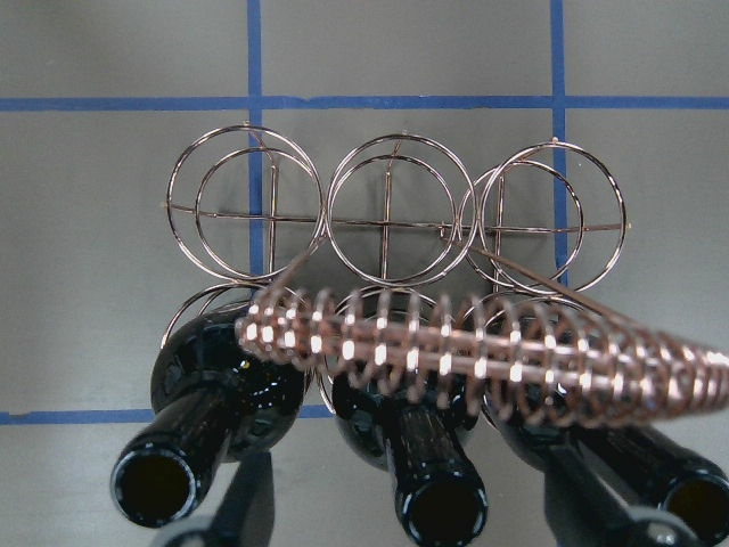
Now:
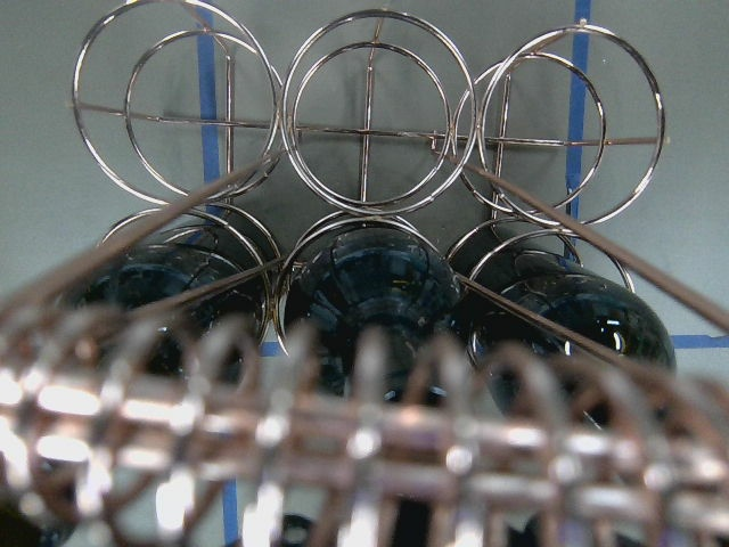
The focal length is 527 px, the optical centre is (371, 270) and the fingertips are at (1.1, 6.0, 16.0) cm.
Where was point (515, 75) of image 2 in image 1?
[507, 178]
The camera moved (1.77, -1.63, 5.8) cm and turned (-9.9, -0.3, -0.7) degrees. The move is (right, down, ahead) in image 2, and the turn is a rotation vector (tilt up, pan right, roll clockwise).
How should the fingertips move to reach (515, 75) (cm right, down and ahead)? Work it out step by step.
In image 1: (507, 178)
Lens distortion: small
Corrected for the turn = (507, 178) rotated by (9.9, 0.3, 0.7) degrees = (518, 82)
Shift in y = 82 − 75 = 7 px, too small to triangulate
Estimated depth ≈ 33.7 cm
Right of the camera = (x − centre x) × depth / focal length = (515 − 371) × 33.7 / 527 = 9.2 cm
Down from the camera = (y − centre y) × depth / focal length = (75 − 270) × 33.7 / 527 = -12.5 cm
From the fingertips = (right, down, depth) − fingertips = (9.2, -12.5, 33.7) − (1.1, 6.0, 16.0) = (8.1, -18.5, 17.7) cm
Between the fingers? no
